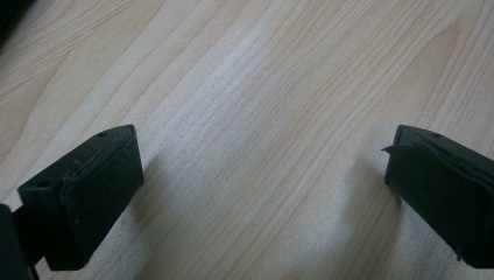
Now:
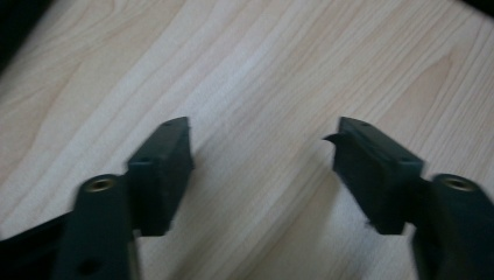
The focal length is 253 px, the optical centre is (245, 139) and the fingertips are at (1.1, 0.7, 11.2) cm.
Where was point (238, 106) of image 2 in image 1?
[232, 89]
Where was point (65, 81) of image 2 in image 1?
[54, 70]
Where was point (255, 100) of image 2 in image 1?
[252, 80]
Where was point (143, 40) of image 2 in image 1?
[135, 25]
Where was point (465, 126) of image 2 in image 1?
[480, 93]
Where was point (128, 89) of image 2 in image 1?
[120, 75]
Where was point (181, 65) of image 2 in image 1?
[173, 49]
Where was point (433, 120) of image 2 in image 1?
[445, 89]
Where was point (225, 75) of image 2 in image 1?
[220, 55]
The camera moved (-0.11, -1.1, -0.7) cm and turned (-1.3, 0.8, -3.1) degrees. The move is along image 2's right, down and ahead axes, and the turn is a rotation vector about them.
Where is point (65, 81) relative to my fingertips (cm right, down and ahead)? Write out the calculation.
Match in image 1: (54, 70)
Lens distortion: small
Corrected for the turn = (54, 70) rotated by (1.3, -0.8, 3.1) degrees = (51, 52)
Disparity in y = 52 - 81 = -29 px
Pixels from centre = 52 - 139 = -87 px
Depth = (focal length * move down - pixels from centre * move ahead) / disparity = (253 * (-1.1) - (-87) * (-0.7)) / (-29) = (-278.3 - 60.9) / (-29) = -339.2 / (-29) = 11.7 cm
Right of the camera = (x - centre x) * depth / focal length = (65 - 245) * 11.7 / 253 = -8.3 cm
Down from the camera = (y - centre y) * depth / focal length = (81 - 139) * 11.7 / 253 = -2.7 cm
Offset = (right, down, depth) - fingertips = (-8.3, -2.7, 11.7) - (1.1, 0.7, 11.2) = (-9.4, -3.4, 0.5) cm
If I closed now, would that point be between the fingertips? no
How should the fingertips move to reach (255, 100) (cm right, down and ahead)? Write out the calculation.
Match in image 1: (252, 80)
Lens distortion: small
Corrected for the turn = (252, 80) rotated by (1.3, -0.8, 3.1) degrees = (252, 74)
Disparity in y = 74 - 100 = -26 px
Pixels from centre = 74 - 139 = -65 px
Depth = (focal length * move down - pixels from centre * move ahead) / disparity = (253 * (-1.1) - (-65) * (-0.7)) / (-26) = (-278.3 - 45.5) / (-26) = -323.8 / (-26) = 12.5 cm
Right of the camera = (x - centre x) * depth / focal length = (255 - 245) * 12.5 / 253 = 0.5 cm
Down from the camera = (y - centre y) * depth / focal length = (100 - 139) * 12.5 / 253 = -1.9 cm
Offset = (right, down, depth) - fingertips = (0.5, -1.9, 12.5) - (1.1, 0.7, 11.2) = (-0.6, -2.6, 1.3) cm
If I closed now, would that point be between the fingertips? no
